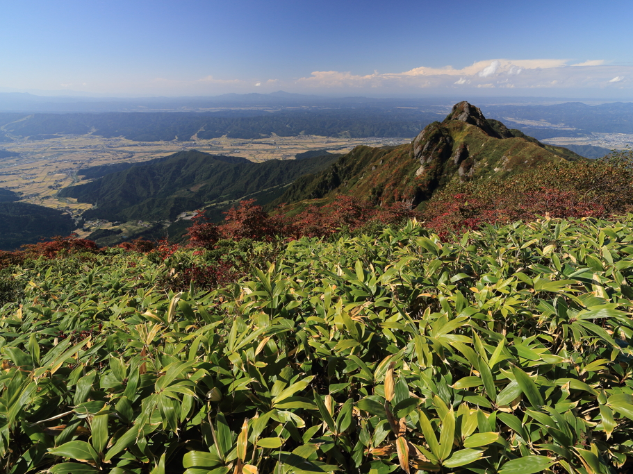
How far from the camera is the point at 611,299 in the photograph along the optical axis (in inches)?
77.0

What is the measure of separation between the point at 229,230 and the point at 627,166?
73.7ft

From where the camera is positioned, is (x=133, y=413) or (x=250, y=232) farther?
(x=250, y=232)

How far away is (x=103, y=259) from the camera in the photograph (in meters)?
8.14

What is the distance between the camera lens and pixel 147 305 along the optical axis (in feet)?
7.50

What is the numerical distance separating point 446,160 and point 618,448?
208 ft

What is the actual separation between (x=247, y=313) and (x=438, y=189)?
56.8 meters

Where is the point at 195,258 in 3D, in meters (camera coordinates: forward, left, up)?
(6.51, 2.80, -0.50)

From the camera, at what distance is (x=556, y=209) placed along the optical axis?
12321 mm

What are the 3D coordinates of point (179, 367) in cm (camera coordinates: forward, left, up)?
(122, 59, -57)

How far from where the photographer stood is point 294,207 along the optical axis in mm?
69571

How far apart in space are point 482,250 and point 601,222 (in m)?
2.14

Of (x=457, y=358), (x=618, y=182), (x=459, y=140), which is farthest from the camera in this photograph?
(x=459, y=140)

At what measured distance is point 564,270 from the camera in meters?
2.18

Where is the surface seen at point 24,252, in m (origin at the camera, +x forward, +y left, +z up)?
(14.30, 15.21, -0.84)

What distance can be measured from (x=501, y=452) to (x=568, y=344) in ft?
3.30

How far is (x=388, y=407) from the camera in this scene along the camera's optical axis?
1238mm

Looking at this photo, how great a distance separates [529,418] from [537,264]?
1.66 metres

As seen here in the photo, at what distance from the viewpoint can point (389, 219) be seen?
16.5 metres

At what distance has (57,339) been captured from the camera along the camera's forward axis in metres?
1.94

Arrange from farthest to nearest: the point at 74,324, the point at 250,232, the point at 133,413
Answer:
the point at 250,232, the point at 74,324, the point at 133,413

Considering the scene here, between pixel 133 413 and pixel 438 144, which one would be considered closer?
pixel 133 413

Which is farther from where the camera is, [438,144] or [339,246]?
[438,144]
